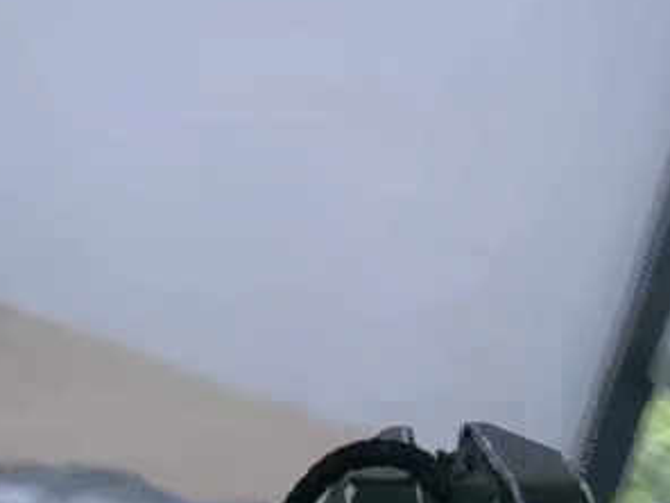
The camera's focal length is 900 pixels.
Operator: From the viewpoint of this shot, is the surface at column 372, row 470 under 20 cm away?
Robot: yes
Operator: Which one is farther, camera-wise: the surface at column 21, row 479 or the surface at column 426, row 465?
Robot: surface at column 21, row 479
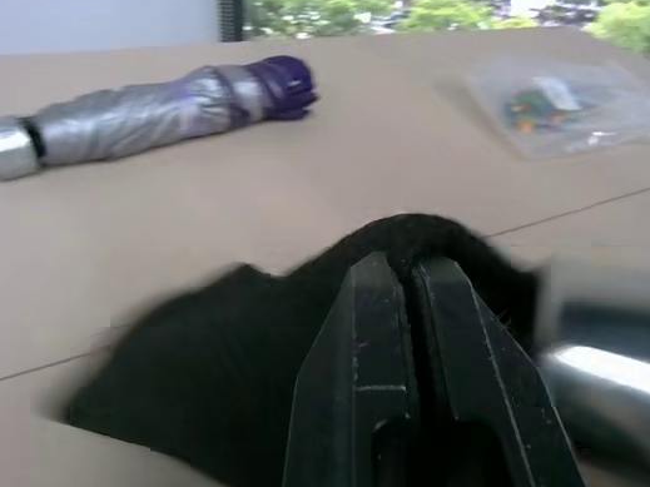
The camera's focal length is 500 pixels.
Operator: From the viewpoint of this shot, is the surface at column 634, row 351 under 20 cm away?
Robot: yes
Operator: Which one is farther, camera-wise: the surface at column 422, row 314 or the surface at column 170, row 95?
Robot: surface at column 170, row 95
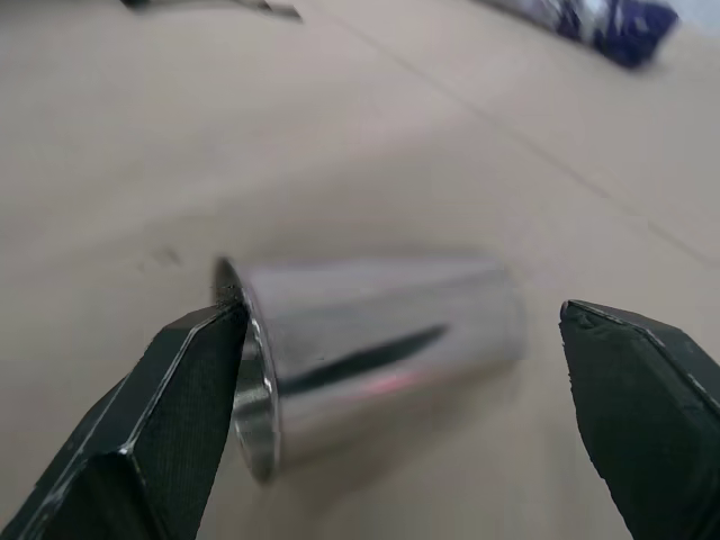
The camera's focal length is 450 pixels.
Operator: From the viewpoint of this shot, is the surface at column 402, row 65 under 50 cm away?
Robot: yes
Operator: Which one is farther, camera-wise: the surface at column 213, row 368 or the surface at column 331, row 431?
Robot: surface at column 331, row 431
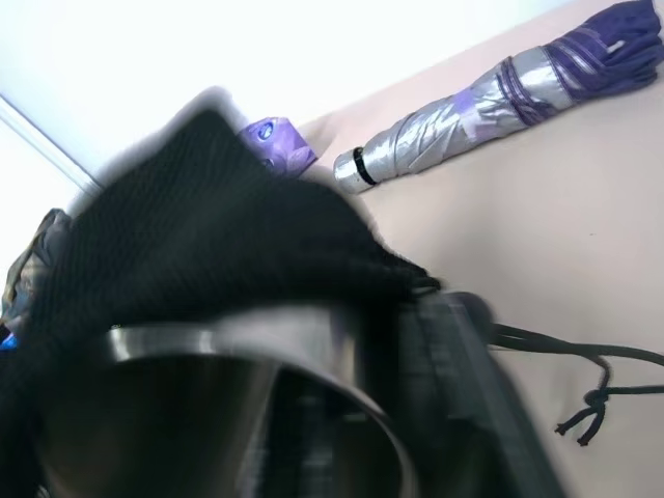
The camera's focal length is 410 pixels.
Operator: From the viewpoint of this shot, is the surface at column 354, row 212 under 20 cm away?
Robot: yes
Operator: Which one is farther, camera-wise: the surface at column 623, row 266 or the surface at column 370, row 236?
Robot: surface at column 623, row 266
